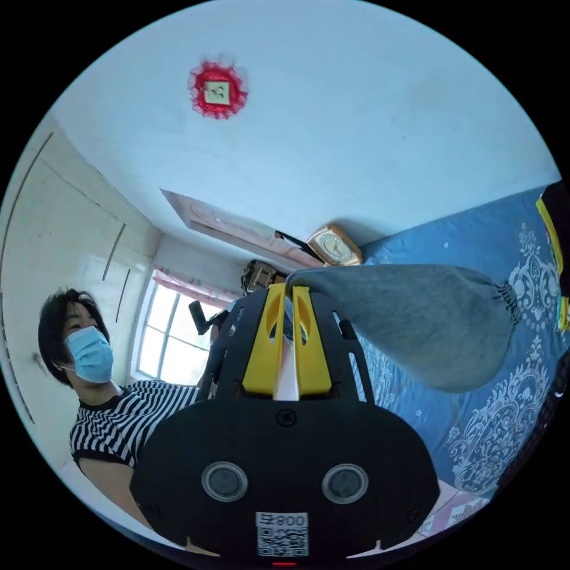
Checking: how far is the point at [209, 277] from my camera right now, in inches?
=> 126.5 inches
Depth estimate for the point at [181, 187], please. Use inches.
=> 42.3 inches
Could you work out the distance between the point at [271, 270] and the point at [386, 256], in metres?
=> 1.972 metres
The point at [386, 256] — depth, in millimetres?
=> 831 millimetres
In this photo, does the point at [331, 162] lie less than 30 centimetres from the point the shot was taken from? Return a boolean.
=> False
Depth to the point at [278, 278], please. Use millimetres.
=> 2847 millimetres
